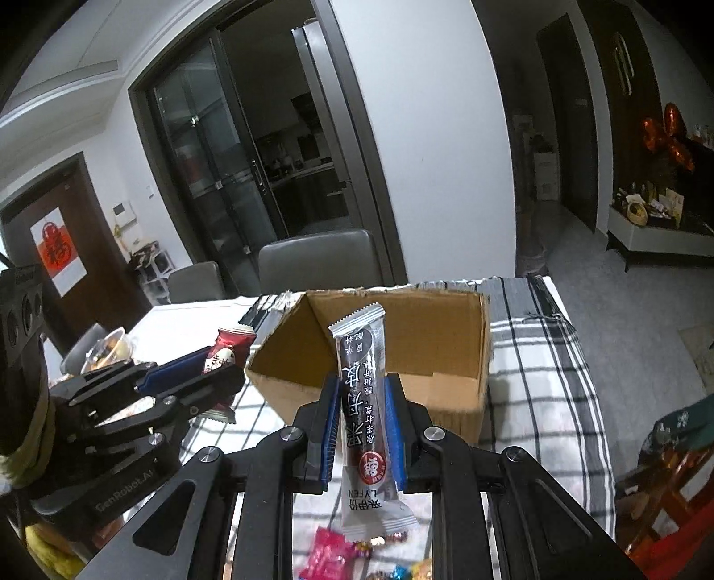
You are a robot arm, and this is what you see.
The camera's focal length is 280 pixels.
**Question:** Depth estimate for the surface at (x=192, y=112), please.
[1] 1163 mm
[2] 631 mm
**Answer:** [1]

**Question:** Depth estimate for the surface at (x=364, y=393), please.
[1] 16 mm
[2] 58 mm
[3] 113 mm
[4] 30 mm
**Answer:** [3]

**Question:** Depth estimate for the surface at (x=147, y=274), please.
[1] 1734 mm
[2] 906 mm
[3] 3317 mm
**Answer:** [1]

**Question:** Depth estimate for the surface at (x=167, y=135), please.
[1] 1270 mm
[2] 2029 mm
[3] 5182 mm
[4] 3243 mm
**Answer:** [1]

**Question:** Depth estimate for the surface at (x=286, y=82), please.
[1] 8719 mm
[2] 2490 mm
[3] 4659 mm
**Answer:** [2]

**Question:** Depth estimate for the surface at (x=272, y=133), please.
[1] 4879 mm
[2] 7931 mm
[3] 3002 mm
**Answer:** [3]

